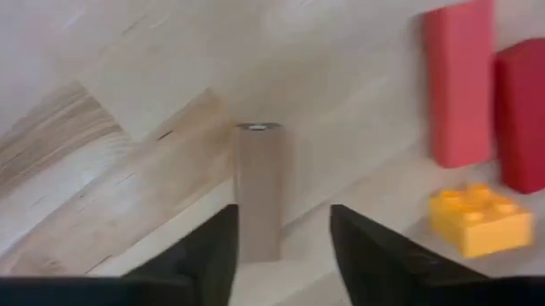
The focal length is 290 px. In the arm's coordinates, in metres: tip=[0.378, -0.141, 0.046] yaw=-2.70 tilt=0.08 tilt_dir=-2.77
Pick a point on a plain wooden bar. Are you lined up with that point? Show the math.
Plain wooden bar: at (259, 136)
Where the gripper would land: (273, 177)
Offset right in the image ≈ -0.007 m
Offset up in the image ≈ 0.021 m
Image right, in the arm's axes = (cos(yaw), sin(yaw)) = (cos(-2.70), sin(-2.70)) = (-0.904, -0.427)
Image up, in the arm's axes = (-sin(yaw), cos(yaw)) = (0.427, -0.904)
Move = offset right × image right + offset up × image up = -0.007 × (-0.904, -0.427) + 0.021 × (0.427, -0.904) = (0.015, -0.016) m
Goal = tip + move = (0.378, -0.141) + (0.015, -0.016) = (0.393, -0.157) m
Length of the move = √(0.015² + (-0.016)²) = 0.022 m
Lined up (within 0.02 m)? 0.022 ≥ 0.02, so no
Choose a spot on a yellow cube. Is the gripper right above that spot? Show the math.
Yellow cube: at (479, 220)
Where the gripper would land: (273, 177)
Offset right in the image ≈ 0.099 m
Offset up in the image ≈ -0.018 m
Image right, in the arm's axes = (cos(yaw), sin(yaw)) = (cos(-2.70), sin(-2.70)) = (-0.904, -0.427)
Image up, in the arm's axes = (-sin(yaw), cos(yaw)) = (0.427, -0.904)
Move = offset right × image right + offset up × image up = 0.099 × (-0.904, -0.427) + (-0.018) × (0.427, -0.904) = (-0.097, -0.026) m
Goal = tip + move = (0.378, -0.141) + (-0.097, -0.026) = (0.281, -0.167) m
Length of the move = √((-0.097)² + (-0.026)²) = 0.100 m
Lined up (within 0.02 m)? 0.100 ≥ 0.02, so no
